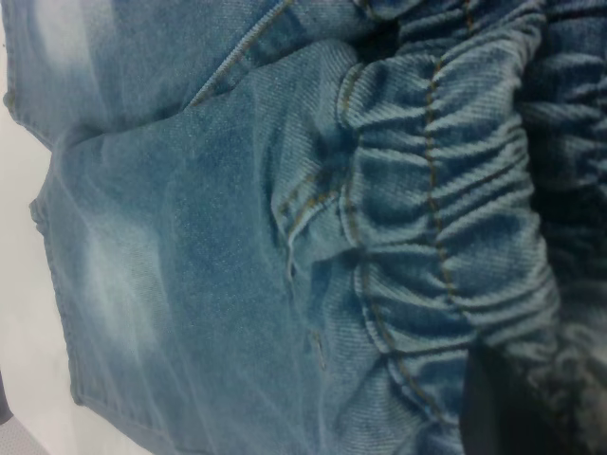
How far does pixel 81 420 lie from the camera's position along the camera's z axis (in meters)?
0.52

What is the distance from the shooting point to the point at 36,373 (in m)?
0.64

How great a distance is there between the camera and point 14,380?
2.458 ft

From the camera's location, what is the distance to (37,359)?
2.043 ft

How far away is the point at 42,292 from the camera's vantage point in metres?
0.55

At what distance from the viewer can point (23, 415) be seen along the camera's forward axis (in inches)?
29.39

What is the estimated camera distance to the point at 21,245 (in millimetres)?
586

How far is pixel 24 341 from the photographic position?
66.3 centimetres
